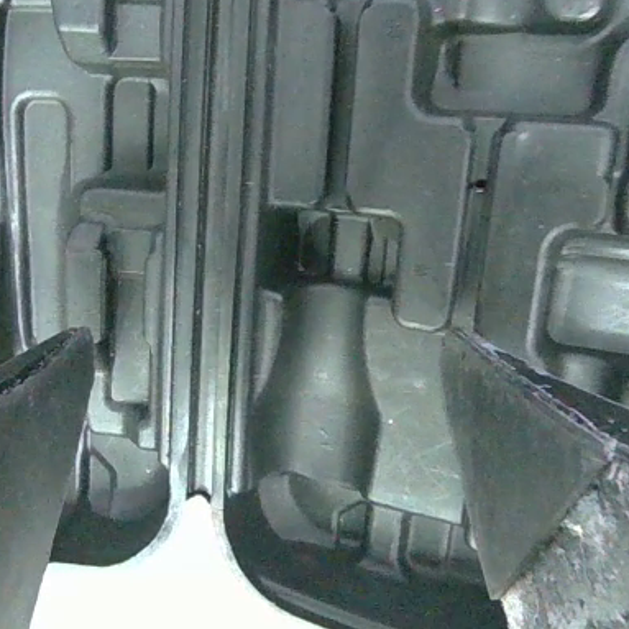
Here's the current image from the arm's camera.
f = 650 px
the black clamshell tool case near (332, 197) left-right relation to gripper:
Right.
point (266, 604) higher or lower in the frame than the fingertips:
Lower.
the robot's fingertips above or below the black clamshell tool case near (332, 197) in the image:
Below.
